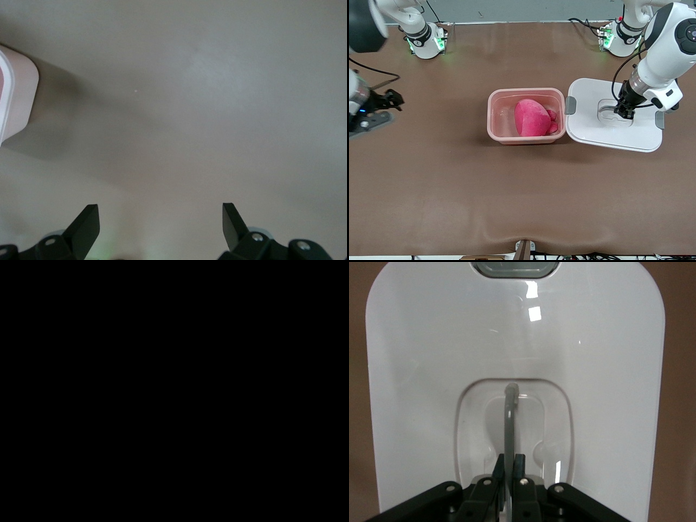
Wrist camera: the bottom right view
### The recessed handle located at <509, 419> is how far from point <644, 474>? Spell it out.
one hundred seventeen millimetres

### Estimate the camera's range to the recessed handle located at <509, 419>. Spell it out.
one hundred fifty-three millimetres

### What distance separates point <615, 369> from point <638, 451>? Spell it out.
sixty-eight millimetres

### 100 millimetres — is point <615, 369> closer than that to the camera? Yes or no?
no

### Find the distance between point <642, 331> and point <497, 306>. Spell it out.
one hundred six millimetres

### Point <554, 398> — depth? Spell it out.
one hundred sixty-two millimetres

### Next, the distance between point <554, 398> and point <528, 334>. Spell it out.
fifty-two millimetres

